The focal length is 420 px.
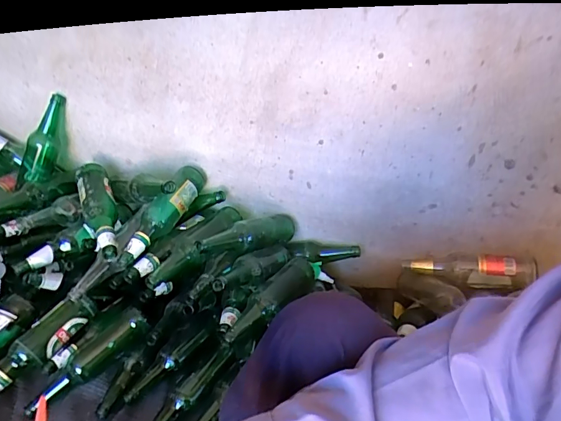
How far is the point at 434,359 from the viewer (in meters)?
0.341

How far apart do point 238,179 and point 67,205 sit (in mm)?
386

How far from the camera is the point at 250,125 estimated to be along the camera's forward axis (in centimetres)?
87.6

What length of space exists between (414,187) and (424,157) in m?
0.066

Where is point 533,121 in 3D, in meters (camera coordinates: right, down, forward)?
(0.447, -0.157, 0.748)

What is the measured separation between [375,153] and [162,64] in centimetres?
45.8

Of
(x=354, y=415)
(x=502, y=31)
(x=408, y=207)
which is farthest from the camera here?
(x=408, y=207)

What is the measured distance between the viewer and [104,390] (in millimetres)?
822

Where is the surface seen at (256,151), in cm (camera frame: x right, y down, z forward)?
(-5.2, -12.8, 90.6)

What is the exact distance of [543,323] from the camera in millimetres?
305

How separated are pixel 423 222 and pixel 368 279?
20.2 centimetres

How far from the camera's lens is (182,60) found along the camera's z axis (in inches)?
32.32

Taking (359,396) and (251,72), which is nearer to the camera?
(359,396)

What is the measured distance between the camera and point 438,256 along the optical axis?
0.944 metres

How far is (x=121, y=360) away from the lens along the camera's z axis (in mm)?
837

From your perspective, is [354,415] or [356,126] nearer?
[354,415]

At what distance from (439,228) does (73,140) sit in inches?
33.88

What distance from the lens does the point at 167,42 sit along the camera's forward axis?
2.650 ft

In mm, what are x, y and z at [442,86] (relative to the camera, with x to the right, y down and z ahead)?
(290, -223, 758)

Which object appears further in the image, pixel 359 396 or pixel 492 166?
pixel 492 166

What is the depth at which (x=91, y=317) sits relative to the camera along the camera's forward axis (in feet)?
2.836

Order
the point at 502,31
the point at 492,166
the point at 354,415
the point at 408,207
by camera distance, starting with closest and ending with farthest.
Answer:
1. the point at 354,415
2. the point at 502,31
3. the point at 492,166
4. the point at 408,207

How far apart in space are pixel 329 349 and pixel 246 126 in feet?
1.934
